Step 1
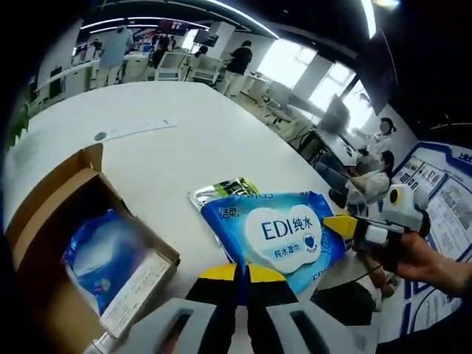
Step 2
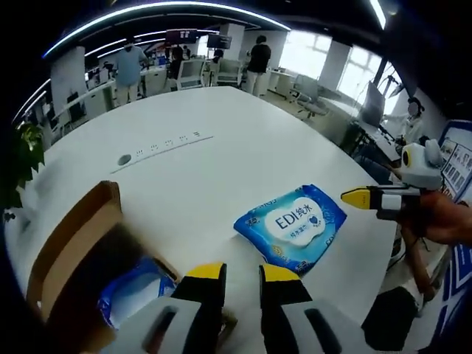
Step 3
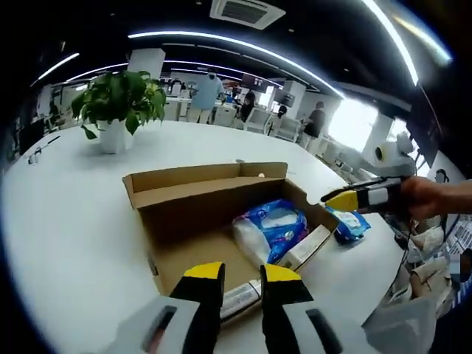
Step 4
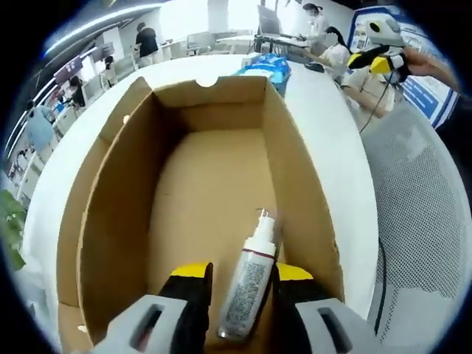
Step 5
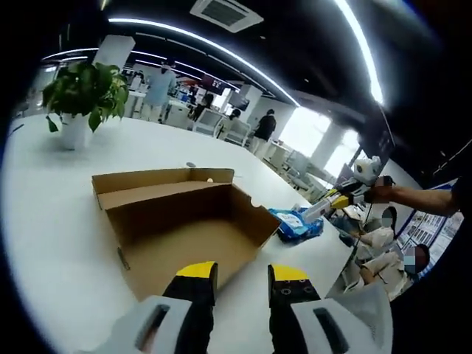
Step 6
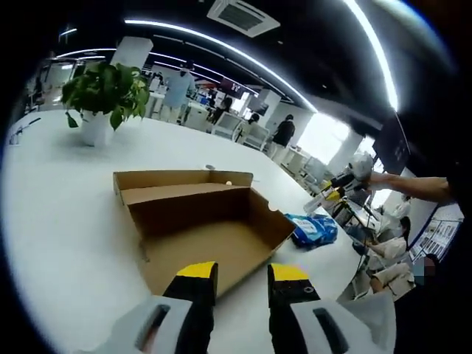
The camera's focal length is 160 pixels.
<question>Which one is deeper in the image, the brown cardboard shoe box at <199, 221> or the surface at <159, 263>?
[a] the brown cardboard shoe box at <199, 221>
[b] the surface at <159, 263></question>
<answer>a</answer>
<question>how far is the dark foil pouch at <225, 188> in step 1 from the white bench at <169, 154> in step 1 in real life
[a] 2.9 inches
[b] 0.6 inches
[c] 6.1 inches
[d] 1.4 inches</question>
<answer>c</answer>
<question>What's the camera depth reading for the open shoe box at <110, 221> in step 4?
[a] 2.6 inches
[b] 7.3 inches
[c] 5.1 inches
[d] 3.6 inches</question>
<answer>d</answer>
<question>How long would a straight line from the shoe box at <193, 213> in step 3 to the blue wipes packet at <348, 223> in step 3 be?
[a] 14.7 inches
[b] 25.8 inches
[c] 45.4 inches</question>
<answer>a</answer>
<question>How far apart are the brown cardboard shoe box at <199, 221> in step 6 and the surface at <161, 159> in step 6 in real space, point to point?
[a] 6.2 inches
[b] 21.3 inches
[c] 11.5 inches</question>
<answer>c</answer>
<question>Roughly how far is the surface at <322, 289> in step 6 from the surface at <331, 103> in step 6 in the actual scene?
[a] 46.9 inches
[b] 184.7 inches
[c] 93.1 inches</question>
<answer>b</answer>
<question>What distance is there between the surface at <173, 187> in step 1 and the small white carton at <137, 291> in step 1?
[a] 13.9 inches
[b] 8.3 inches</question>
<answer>b</answer>
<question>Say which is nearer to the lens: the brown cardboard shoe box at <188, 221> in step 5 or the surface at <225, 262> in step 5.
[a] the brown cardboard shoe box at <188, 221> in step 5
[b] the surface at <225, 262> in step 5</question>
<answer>b</answer>
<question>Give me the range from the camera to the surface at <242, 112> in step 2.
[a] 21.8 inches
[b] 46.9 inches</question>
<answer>a</answer>
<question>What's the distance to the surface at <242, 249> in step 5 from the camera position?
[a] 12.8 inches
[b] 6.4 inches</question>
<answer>a</answer>
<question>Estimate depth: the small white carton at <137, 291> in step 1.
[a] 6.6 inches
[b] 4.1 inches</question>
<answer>b</answer>
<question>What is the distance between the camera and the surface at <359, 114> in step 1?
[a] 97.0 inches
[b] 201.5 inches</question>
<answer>a</answer>
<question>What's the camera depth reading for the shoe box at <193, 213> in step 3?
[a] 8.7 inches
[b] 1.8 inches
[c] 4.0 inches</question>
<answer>a</answer>
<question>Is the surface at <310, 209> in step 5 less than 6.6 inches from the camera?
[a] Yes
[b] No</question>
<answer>b</answer>
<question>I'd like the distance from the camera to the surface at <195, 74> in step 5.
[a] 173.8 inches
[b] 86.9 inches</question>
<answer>a</answer>
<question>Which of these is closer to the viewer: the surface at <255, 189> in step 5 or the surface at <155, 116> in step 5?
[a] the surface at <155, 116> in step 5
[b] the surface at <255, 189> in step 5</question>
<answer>b</answer>
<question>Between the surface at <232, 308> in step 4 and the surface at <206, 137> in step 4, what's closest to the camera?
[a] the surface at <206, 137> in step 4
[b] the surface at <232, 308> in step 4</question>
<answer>b</answer>
